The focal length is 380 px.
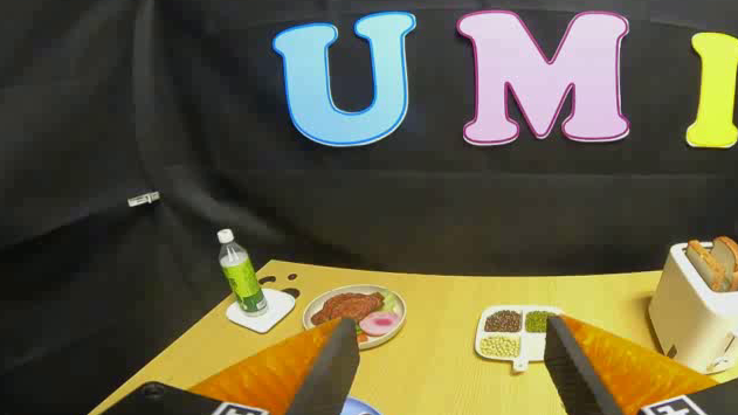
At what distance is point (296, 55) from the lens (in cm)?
80.5

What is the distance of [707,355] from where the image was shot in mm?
325

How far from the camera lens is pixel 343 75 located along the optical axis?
0.791 m

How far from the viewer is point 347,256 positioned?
988 millimetres

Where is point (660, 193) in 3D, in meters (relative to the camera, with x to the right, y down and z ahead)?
(0.635, -0.023, 0.669)

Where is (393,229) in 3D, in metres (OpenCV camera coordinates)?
(0.057, 0.061, 0.911)

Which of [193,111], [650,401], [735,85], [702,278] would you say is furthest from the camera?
[193,111]

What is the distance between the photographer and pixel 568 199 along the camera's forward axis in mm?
745

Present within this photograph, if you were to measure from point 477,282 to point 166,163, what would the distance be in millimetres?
949

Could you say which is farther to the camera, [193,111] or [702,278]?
[193,111]

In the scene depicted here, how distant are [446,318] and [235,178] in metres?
0.678

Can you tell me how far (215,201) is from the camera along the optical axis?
1.086 metres

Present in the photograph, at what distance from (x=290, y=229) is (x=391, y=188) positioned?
0.323 m

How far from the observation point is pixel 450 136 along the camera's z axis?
0.773 metres

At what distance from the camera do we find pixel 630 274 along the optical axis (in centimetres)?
69.0

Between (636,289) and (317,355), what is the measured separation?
30.21 inches

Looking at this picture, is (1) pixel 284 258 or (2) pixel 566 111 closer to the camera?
(2) pixel 566 111

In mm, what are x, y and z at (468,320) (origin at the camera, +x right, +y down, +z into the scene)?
(178, 250, 680)

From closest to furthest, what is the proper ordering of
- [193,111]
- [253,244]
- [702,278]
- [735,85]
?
[702,278], [735,85], [193,111], [253,244]

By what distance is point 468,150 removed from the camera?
77.4 cm

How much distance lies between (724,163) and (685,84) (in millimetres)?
240

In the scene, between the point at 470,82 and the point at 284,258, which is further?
the point at 284,258
